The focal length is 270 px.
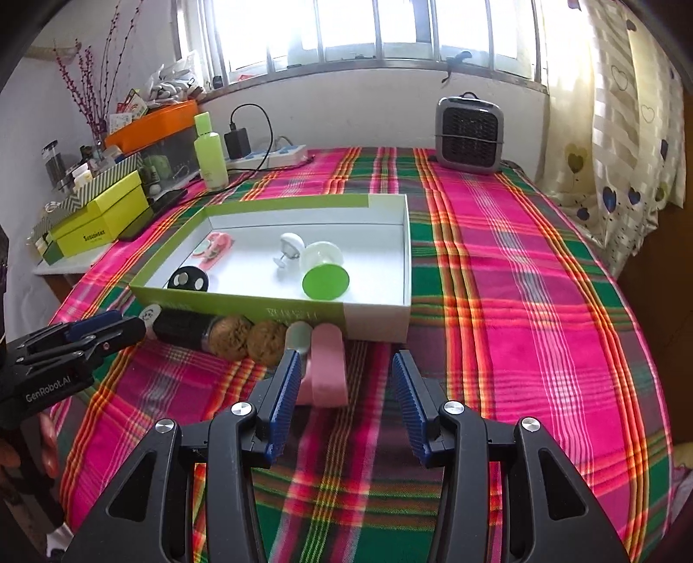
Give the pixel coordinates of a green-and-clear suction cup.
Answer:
[325, 271]

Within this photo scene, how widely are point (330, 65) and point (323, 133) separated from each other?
19.0cm

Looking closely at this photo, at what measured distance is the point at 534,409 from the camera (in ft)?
0.386

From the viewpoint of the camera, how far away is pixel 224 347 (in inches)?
6.07

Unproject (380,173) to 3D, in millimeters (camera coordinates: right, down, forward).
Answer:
(59, -188, 398)

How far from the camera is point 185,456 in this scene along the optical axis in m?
0.061

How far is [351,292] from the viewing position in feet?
0.668

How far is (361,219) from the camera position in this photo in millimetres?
268

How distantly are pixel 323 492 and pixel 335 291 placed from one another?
0.132 meters

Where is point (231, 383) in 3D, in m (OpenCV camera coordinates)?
(-0.073, 0.060, 0.155)

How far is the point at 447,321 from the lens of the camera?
17.5cm

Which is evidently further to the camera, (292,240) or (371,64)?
(371,64)

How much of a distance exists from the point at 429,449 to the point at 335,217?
0.243 meters

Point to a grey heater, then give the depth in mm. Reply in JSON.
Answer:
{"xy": [470, 134], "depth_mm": 345}

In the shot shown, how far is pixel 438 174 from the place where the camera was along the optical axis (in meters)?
0.386

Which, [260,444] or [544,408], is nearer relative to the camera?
[260,444]

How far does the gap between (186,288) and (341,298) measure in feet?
0.434

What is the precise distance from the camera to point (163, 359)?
17.1 centimetres

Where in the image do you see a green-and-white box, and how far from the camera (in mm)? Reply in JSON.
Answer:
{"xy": [377, 314], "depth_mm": 148}

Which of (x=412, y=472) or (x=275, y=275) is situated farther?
(x=275, y=275)

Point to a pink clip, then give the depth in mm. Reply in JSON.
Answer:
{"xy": [327, 368], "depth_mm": 136}
